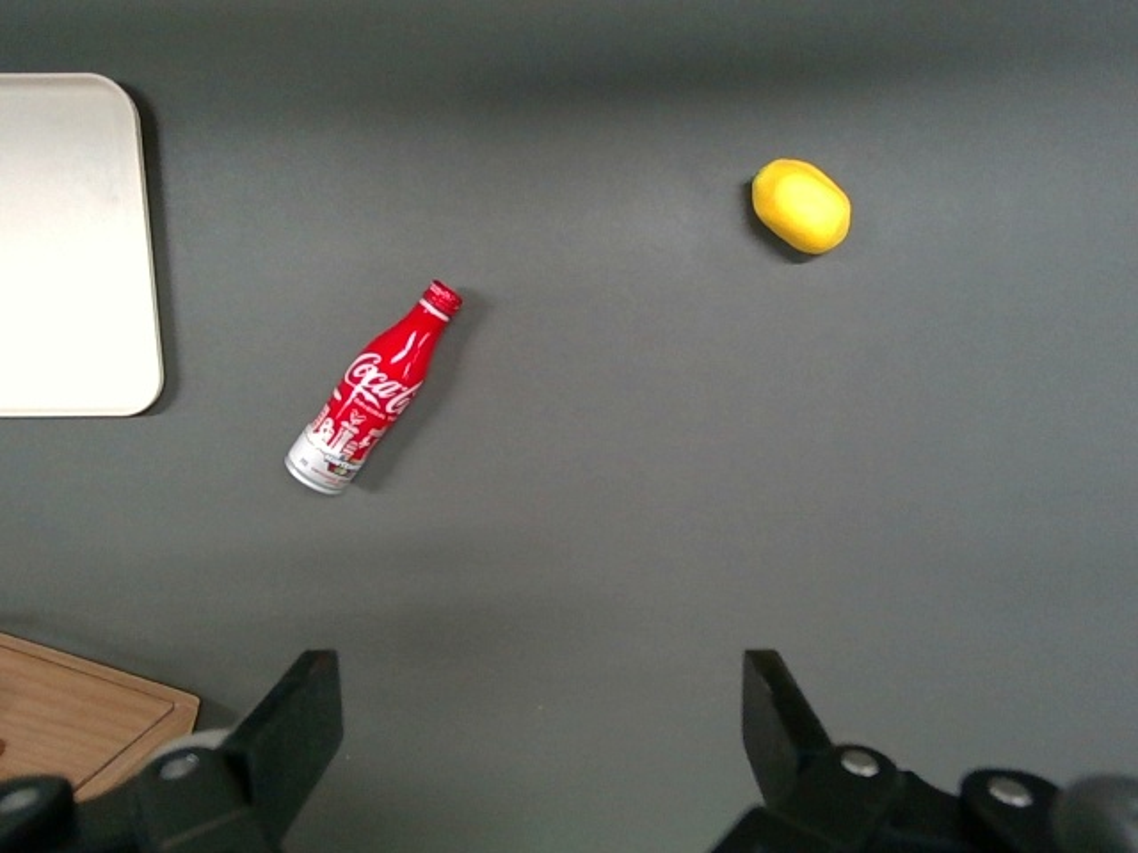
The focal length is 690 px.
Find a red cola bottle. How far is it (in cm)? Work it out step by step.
Pixel: (372, 386)
Edge pixels: (304, 486), (451, 288)
Apparent size = sqrt((451 - 304)**2 + (486 - 288)**2) = 247 px
Physical size ~ 20.2 cm
Depth = focal length * physical size / apparent size = 690 * 20.2 / 247 = 56.4 cm
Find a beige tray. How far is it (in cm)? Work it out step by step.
Pixel: (73, 247)
Edge pixels: (82, 73), (82, 416)
Apparent size = 416 - 73 = 343 px
Physical size ~ 27.6 cm
Depth = focal length * physical size / apparent size = 690 * 27.6 / 343 = 55.5 cm
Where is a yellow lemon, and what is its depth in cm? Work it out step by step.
Pixel: (799, 207)
Edge pixels: (762, 167), (840, 244)
Apparent size = sqrt((840 - 762)**2 + (244 - 167)**2) = 110 px
Physical size ~ 8.6 cm
Depth = focal length * physical size / apparent size = 690 * 8.6 / 110 = 53.9 cm
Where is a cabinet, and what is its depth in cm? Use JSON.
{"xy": [80, 713], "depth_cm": 56.2}
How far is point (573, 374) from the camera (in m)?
0.57
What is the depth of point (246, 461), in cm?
58.8
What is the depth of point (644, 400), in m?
0.58
